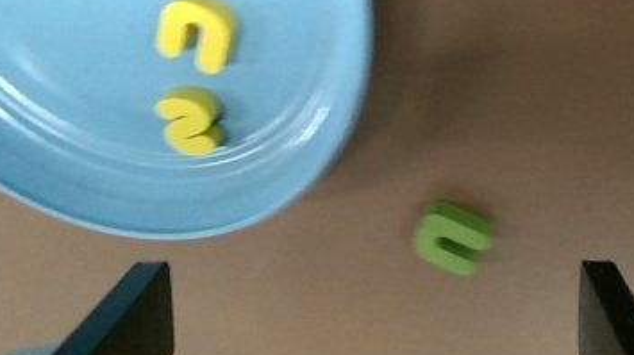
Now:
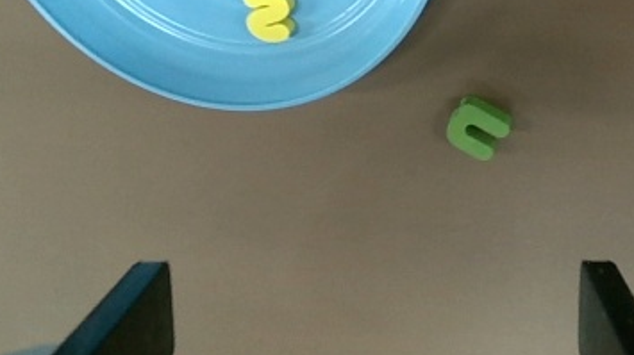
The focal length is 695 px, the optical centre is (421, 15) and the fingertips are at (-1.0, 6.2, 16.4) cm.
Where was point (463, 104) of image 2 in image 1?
[431, 213]
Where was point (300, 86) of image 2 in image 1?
[235, 207]
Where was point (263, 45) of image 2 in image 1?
[188, 159]
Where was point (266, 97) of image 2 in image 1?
[199, 222]
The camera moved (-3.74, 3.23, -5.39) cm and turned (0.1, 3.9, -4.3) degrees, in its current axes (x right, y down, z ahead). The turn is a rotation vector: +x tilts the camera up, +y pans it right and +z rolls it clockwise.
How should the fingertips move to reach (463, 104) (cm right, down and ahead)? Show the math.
Match in image 1: (431, 213)
Lens distortion: small
With the camera's turn undone = (431, 213) rotated by (-0.1, -3.9, 4.3) degrees = (369, 213)
Shift in y = 213 - 104 = 109 px
Pixels from centre = 213 - 15 = 198 px
Depth = (focal length * move down - pixels from centre * move ahead) / shift = (695 * 3.23 - 198 * (-5.39)) / 109 = (2244.85 - (-1067.22)) / 109 = 3312.07 / 109 = 30.4 cm
Right of the camera = (x - centre x) * depth / focal length = (463 - 421) * 30.4 / 695 = 1.8 cm
Down from the camera = (y - centre y) * depth / focal length = (104 - 15) * 30.4 / 695 = 3.9 cm
From the fingertips = (right, down, depth) - fingertips = (1.8, 3.9, 30.4) - (-1.0, 6.2, 16.4) = (2.8, -2.3, 14.0) cm
Between the fingers? no
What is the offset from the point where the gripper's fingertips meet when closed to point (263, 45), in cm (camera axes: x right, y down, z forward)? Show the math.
Match in image 1: (188, 159)
Lens distortion: small
With the camera's turn undone = (188, 159) rotated by (-0.1, -3.9, 4.3) degrees = (123, 144)
Shift in x = 123 - 263 = -140 px
Pixels from centre = 123 - 421 = -298 px
Depth = (focal length * move right - pixels from centre * move ahead) / shift = (695 * (-3.74) - (-298) * (-5.39)) / (-140) = (-2599.3 - 1606.22) / (-140) = -4205.52 / (-140) = 30.0 cm
Right of the camera = (x - centre x) * depth / focal length = (263 - 421) * 30.0 / 695 = -6.8 cm
Down from the camera = (y - centre y) * depth / focal length = (45 - 15) * 30.0 / 695 = 1.3 cm
From the fingertips = (right, down, depth) - fingertips = (-6.8, 1.3, 30.0) - (-1.0, 6.2, 16.4) = (-5.8, -4.9, 13.6) cm
Between the fingers? no
